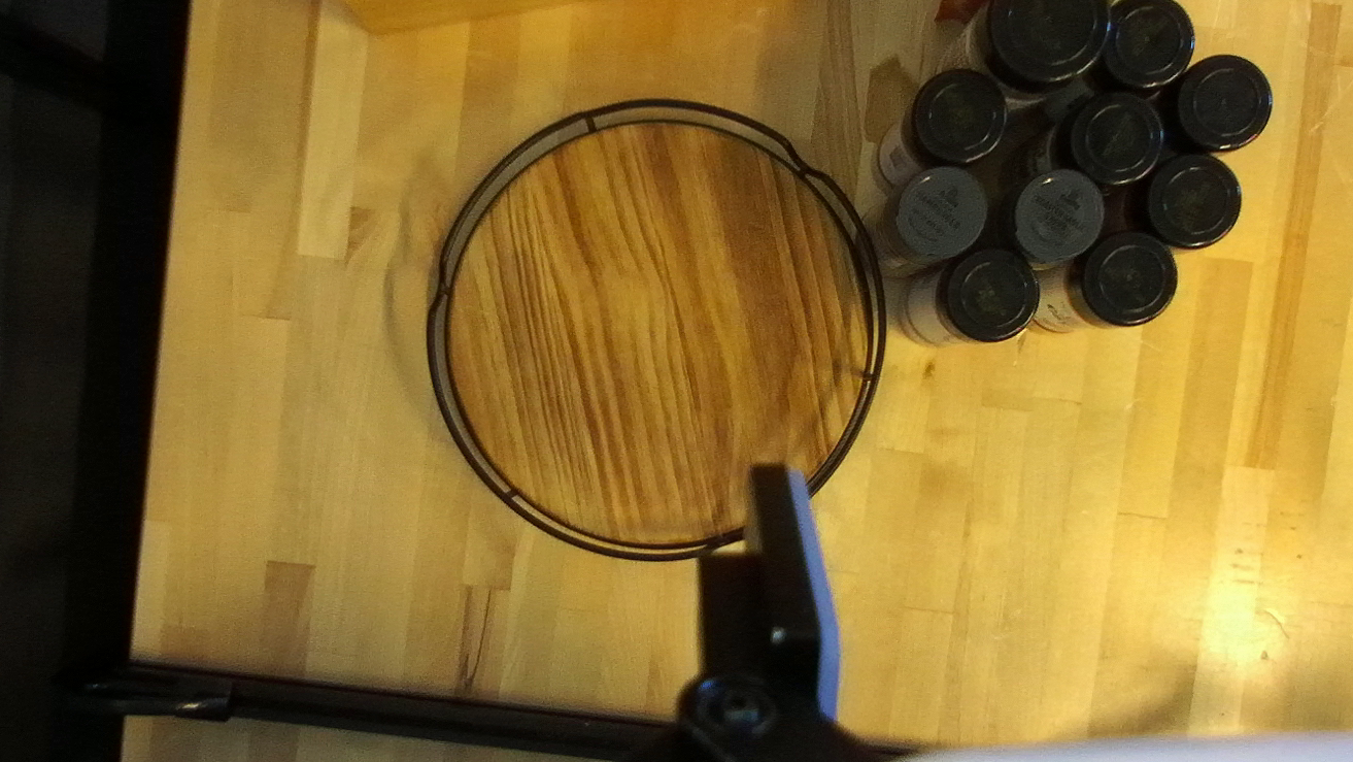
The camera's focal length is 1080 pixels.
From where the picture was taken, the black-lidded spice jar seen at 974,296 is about 49.9 cm away.
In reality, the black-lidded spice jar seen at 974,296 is 3.9 cm wide.
